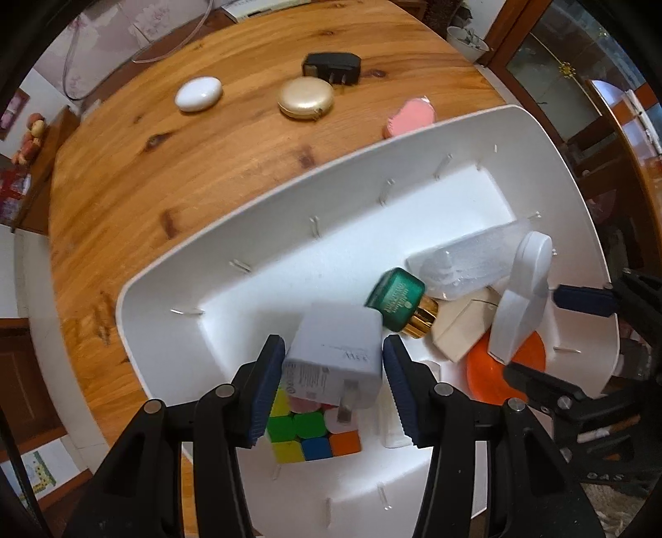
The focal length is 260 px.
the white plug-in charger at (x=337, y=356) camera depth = 0.105 m
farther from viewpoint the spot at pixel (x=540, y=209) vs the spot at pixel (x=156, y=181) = the spot at pixel (x=156, y=181)
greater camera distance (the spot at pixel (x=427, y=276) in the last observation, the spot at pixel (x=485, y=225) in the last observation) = the spot at pixel (x=485, y=225) in the last observation
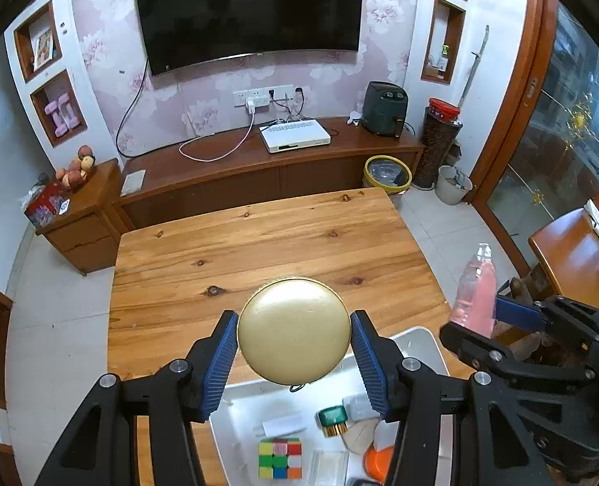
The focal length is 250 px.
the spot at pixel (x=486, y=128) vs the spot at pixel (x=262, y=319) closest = the spot at pixel (x=262, y=319)
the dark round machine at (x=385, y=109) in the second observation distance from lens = 1.167 m
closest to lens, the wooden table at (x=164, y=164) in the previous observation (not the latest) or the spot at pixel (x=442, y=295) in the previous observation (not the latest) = the spot at pixel (x=442, y=295) in the previous observation (not the latest)
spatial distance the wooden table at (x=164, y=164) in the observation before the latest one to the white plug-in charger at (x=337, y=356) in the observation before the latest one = 0.240 m
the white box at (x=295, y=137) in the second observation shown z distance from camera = 1.184 m
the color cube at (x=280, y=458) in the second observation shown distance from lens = 0.226 m
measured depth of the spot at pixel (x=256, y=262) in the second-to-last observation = 0.176 m
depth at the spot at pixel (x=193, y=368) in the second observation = 0.077 m
